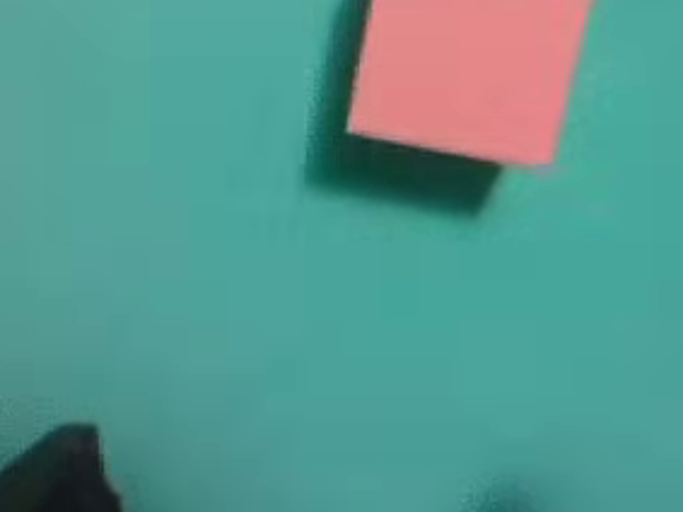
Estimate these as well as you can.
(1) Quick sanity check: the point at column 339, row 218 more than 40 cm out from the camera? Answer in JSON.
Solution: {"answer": false}
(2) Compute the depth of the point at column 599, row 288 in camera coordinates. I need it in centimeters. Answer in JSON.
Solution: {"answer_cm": 21.5}
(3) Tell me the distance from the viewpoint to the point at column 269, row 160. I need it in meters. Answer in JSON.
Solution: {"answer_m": 0.211}
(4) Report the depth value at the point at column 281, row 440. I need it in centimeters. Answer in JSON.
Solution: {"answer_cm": 23.4}
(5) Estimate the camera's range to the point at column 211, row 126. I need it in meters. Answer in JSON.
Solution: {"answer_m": 0.210}
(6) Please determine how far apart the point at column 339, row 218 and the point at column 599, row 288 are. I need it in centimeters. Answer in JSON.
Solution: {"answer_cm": 4.9}
